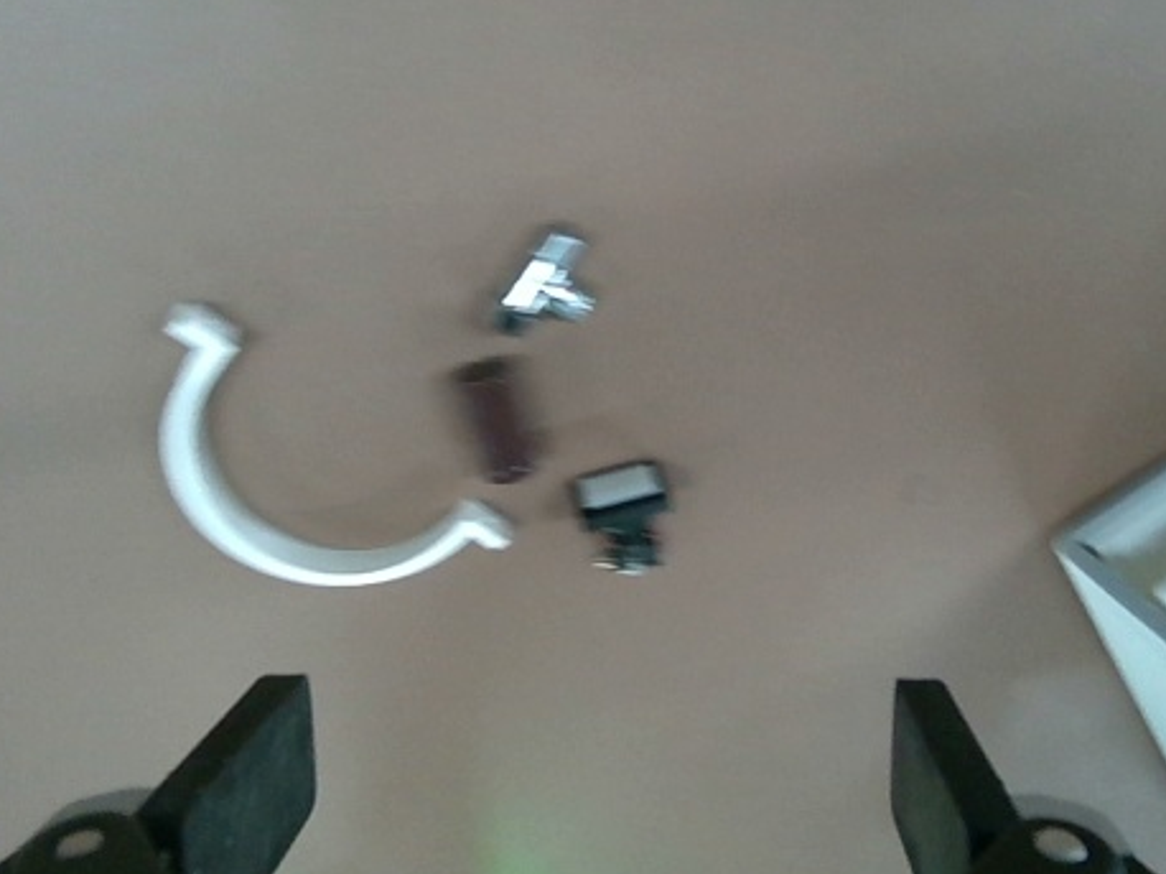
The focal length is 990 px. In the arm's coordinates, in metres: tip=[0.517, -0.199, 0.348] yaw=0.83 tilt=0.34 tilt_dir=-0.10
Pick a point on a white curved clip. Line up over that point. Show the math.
White curved clip: pixel (212, 340)
Going straight down, the gripper lands at: (495, 244)
Offset right in the picture ≈ -0.137 m
Offset up in the picture ≈ -0.034 m
Picture right, in the arm's axes = (cos(yaw), sin(yaw)) = (cos(0.83), sin(0.83)) = (0.675, 0.738)
Picture up, in the arm's axes = (-sin(yaw), cos(yaw)) = (-0.738, 0.675)
Move = offset right × picture right + offset up × picture up = -0.137 × (0.675, 0.738) + (-0.034) × (-0.738, 0.675) = (-0.067, -0.124) m
Goal = tip + move = (0.517, -0.199) + (-0.067, -0.124) = (0.450, -0.323) m
Length of the move = √((-0.067)² + (-0.124)²) = 0.141 m
Lined up before moving (within 0.02 m)? 0.141 ≥ 0.02, so no
